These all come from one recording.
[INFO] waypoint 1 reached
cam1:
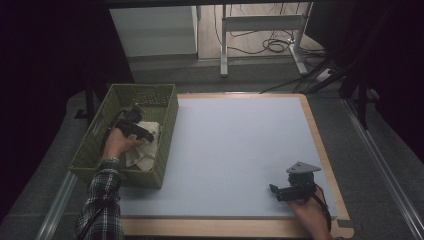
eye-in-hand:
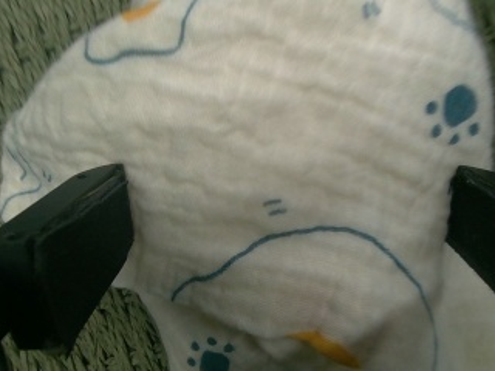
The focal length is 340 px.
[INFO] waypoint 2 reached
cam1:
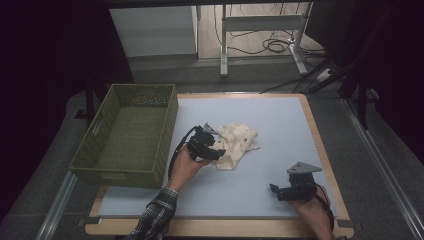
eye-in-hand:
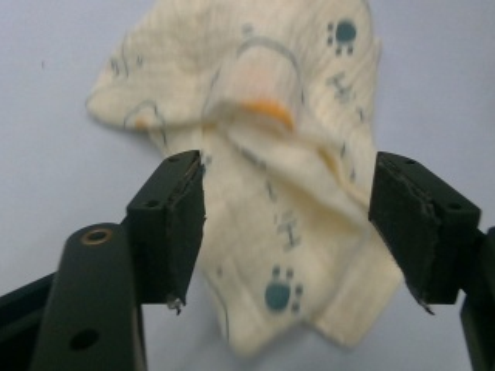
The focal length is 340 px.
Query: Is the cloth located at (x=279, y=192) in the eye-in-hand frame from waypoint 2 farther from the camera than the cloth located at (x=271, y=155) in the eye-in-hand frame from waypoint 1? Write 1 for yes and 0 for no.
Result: 1
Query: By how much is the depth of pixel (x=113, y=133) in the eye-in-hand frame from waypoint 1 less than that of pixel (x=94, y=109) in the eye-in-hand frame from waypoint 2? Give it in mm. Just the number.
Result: 88
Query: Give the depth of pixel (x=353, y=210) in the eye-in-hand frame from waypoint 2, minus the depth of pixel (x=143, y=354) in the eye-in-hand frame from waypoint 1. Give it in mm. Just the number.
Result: 30
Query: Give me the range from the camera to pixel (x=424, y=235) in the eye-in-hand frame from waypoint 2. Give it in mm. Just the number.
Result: 78
